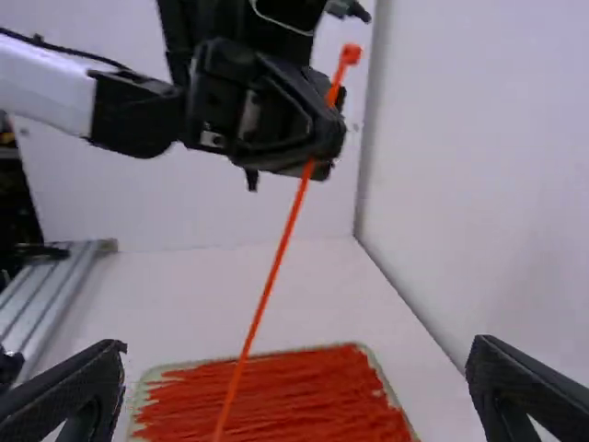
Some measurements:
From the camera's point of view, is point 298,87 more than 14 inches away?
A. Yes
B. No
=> B
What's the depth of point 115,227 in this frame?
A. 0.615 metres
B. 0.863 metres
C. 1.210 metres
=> B
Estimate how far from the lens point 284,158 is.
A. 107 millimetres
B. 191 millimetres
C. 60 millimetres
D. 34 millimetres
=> B
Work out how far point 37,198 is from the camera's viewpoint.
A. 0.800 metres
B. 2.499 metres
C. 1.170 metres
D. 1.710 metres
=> A
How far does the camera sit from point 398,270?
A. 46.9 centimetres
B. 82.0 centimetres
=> B
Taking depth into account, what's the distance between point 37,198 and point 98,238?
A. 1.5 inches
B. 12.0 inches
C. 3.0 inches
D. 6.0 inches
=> D
